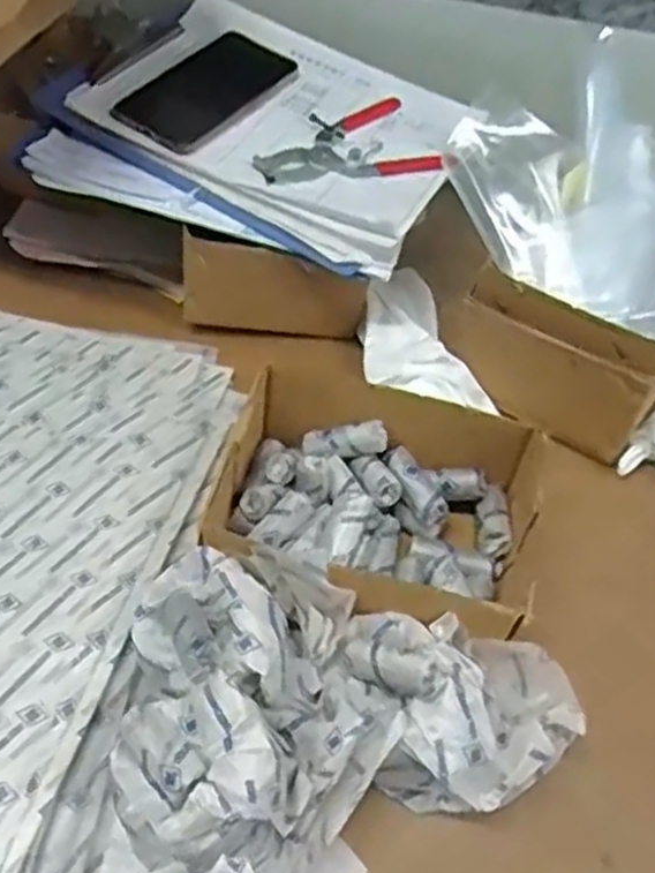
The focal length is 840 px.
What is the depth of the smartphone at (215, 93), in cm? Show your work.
Opposite edges: (110, 112), (297, 66)
Real size across the view ≈ 16.4 cm
Apparent size = √((297 − 110)² + (112 − 66)²) = 193 px
Depth = focal length × real size / apparent size = 840 × 16.4 / 193 = 71.4 cm
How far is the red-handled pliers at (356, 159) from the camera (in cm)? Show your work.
Opposite edges: (259, 172), (439, 154)
Real size across the view ≈ 14.9 cm
Apparent size = √((439 − 259)² + (172 − 154)²) = 181 px
Depth = focal length × real size / apparent size = 840 × 14.9 / 181 = 69.1 cm
